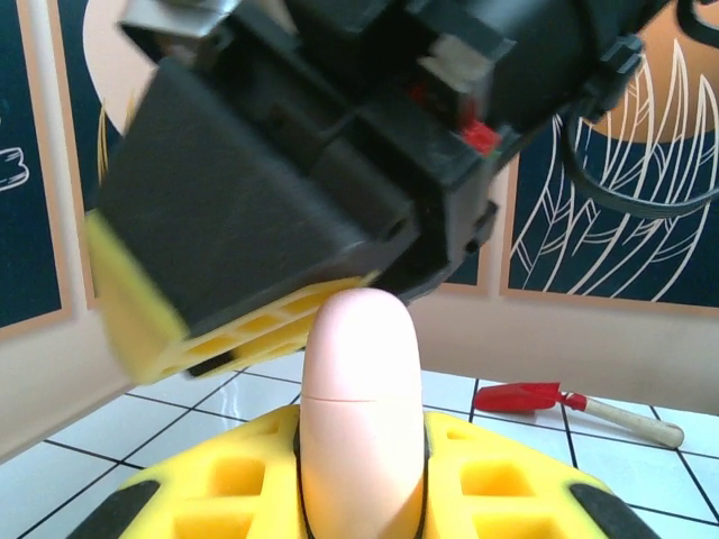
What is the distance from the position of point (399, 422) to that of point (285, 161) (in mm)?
50

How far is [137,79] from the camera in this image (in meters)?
0.562

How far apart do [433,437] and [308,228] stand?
4.3 cm

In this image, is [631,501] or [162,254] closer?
[162,254]

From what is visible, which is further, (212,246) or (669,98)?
(669,98)

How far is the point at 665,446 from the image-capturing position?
1.457 ft

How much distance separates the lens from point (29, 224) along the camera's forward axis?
0.448 m

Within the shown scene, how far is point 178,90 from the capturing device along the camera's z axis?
8.6 cm

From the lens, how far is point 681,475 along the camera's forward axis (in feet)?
1.320

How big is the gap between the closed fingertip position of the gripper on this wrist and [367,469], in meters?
0.027

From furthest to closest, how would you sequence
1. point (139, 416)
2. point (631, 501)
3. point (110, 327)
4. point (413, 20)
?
point (139, 416), point (631, 501), point (110, 327), point (413, 20)

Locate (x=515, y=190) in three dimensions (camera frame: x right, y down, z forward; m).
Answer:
(0.209, -0.108, 0.587)

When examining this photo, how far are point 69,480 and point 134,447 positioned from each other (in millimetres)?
59

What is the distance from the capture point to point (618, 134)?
53.2cm

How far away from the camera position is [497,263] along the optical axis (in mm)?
611

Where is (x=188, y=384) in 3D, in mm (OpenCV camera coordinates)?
(-213, 142, 557)

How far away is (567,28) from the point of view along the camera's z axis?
0.094 meters

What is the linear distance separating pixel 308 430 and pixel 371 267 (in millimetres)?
34

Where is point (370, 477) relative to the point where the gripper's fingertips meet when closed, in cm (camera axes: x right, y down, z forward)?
(0.1, -0.3, -2.7)

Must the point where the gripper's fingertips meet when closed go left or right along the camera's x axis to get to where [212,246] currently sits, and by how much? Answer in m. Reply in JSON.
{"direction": "left", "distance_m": 0.027}

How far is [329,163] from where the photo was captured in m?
0.083

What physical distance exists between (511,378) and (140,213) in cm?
61.8

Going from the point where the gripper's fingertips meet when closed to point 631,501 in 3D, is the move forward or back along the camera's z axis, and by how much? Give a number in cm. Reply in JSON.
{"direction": "forward", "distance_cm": 27.6}

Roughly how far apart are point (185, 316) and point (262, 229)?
0.067 feet

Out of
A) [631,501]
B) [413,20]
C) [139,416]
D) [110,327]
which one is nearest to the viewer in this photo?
[413,20]

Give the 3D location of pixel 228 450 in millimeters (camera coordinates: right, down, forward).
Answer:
(-22, 30, 75)

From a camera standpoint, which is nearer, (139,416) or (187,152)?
(187,152)
